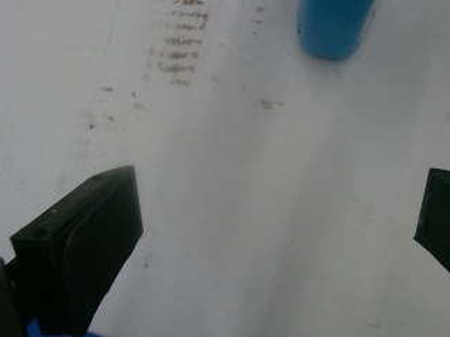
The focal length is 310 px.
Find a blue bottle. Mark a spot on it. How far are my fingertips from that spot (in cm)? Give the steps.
Where the fingertips would meet: pixel (273, 188), depth ≈ 11.4 cm
Blue bottle: pixel (333, 20), depth ≈ 17.5 cm
Forward = object depth − fingertip depth = 17.5 − 11.4 = 6.1 cm
Right of the fingertips ≈ 4.0 cm
Down from the fingertips ≈ -9.3 cm
Distance = √(forward² + right² + down²) = √(6.1² + 4.0² + (-9.3)²) = 11.8 cm
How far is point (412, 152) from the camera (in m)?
0.206
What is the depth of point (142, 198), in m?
0.226
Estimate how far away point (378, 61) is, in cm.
21.5
